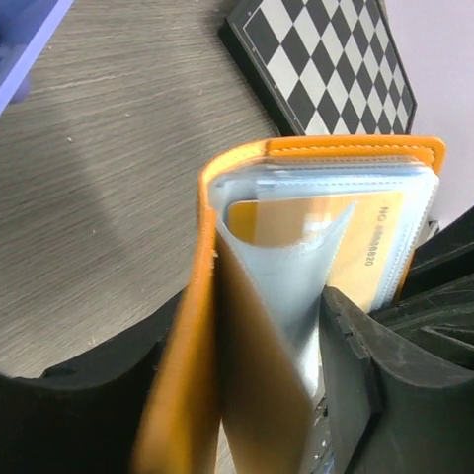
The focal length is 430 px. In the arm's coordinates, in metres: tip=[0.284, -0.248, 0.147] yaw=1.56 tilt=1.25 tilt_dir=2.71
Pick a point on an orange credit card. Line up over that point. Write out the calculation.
Orange credit card: at (267, 222)
Where the gripper would land: (68, 298)
Offset right in the picture ≈ -0.024 m (measured parallel to the ground, though from here the point appears right of the landing spot)
Offset up in the picture ≈ 0.018 m
Picture right, in the arm's axes = (cos(yaw), sin(yaw)) = (cos(1.56), sin(1.56)) = (0.011, 1.000)
Picture up, in the arm's axes = (-sin(yaw), cos(yaw)) = (-1.000, 0.011)
Move = offset right × picture right + offset up × picture up = -0.024 × (0.011, 1.000) + 0.018 × (-1.000, 0.011) = (-0.018, -0.024) m
New position = tip + move = (0.284, -0.248) + (-0.018, -0.024) = (0.266, -0.272) m
Length of the move = √((-0.018)² + (-0.024)²) = 0.030 m
Lined up already (within 0.02 m)? 0.030 ≥ 0.02, so no
